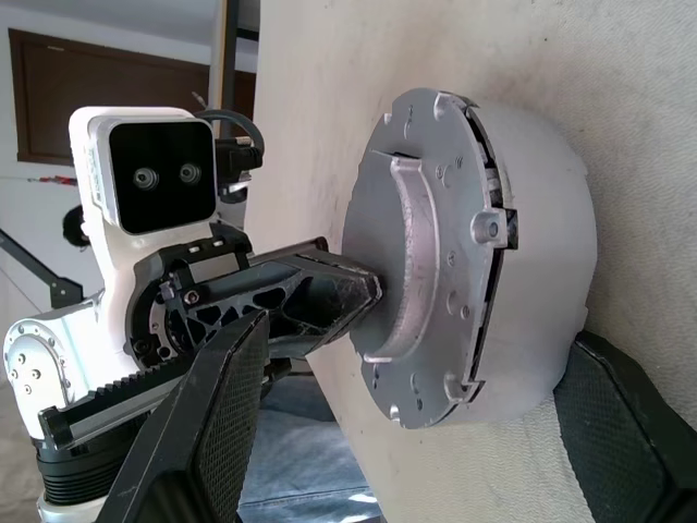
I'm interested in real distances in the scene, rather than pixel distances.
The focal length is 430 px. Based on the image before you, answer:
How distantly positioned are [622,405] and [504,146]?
48mm

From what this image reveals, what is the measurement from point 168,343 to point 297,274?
2.35 inches

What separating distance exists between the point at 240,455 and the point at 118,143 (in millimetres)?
113

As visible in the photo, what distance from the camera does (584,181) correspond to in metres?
0.08

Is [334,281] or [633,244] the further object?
[334,281]

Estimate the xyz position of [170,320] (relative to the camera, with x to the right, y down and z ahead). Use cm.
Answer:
(-5.9, 2.0, 14.4)

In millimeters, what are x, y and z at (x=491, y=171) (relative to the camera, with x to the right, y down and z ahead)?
(26, -16, 76)

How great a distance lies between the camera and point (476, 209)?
77 millimetres

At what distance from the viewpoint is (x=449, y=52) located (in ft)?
0.52

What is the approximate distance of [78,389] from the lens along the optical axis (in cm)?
19.2

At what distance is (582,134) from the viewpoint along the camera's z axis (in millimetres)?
105

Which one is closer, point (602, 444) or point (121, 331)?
point (602, 444)

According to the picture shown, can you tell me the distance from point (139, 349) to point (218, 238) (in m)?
0.04

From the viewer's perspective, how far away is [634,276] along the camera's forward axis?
0.09 metres

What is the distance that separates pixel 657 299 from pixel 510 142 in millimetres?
45

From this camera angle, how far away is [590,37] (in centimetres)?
10.3

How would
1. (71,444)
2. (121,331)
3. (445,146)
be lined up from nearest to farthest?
1. (445,146)
2. (71,444)
3. (121,331)

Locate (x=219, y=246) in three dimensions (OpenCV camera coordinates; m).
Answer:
(-0.043, -0.004, 0.147)

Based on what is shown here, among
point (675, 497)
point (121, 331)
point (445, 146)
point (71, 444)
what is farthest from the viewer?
point (121, 331)

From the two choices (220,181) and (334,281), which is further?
(220,181)

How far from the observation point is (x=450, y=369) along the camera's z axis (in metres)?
0.09

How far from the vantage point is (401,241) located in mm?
99

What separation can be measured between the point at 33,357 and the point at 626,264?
0.23m
